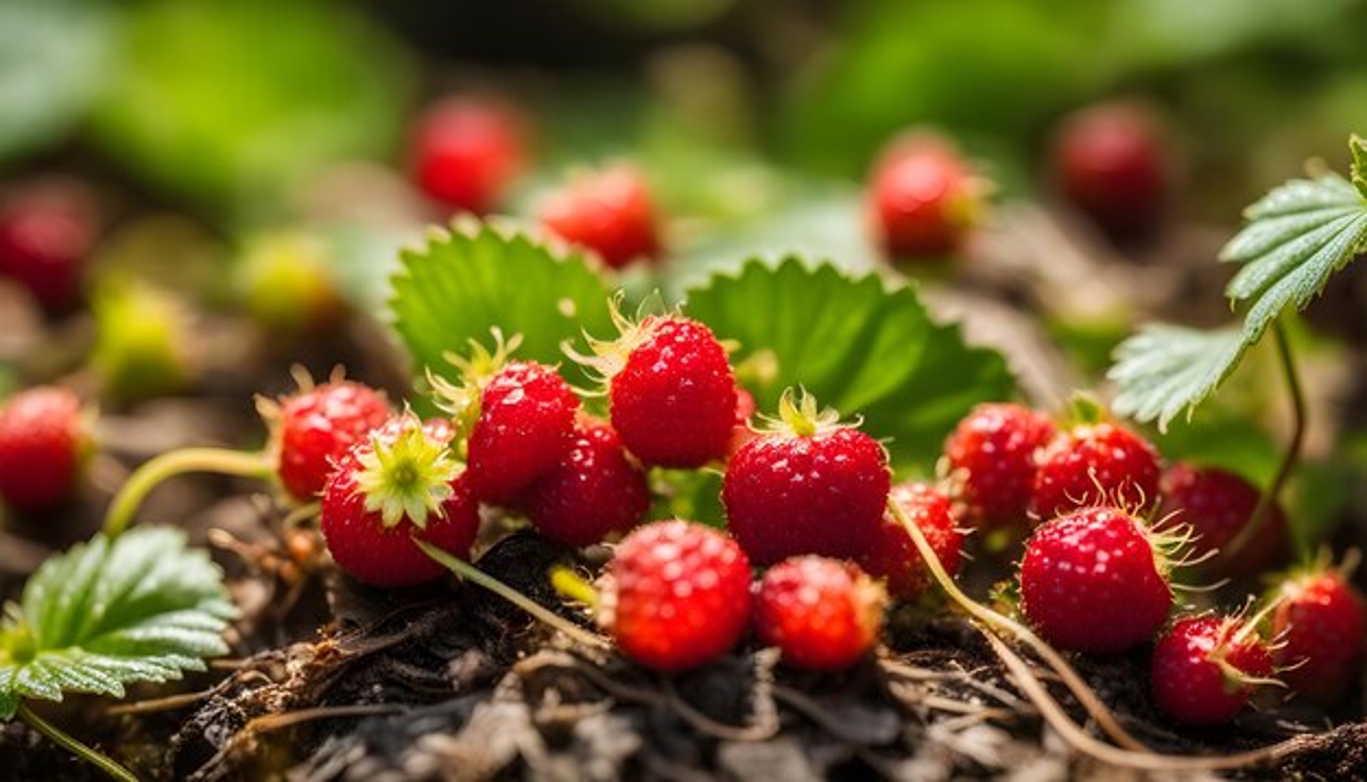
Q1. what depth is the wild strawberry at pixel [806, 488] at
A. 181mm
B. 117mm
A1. A

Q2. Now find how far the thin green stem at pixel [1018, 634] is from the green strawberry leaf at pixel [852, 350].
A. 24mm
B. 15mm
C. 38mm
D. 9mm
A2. C

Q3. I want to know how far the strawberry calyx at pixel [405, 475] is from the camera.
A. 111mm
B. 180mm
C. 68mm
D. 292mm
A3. B

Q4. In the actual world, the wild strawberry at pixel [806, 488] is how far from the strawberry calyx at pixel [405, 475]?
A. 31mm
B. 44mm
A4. A

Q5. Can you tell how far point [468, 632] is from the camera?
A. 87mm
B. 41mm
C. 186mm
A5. C

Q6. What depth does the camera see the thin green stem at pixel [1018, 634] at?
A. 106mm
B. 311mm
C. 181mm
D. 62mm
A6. C

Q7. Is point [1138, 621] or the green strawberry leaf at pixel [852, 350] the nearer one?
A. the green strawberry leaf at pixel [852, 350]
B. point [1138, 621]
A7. B

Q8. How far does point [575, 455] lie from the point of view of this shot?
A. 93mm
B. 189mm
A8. B

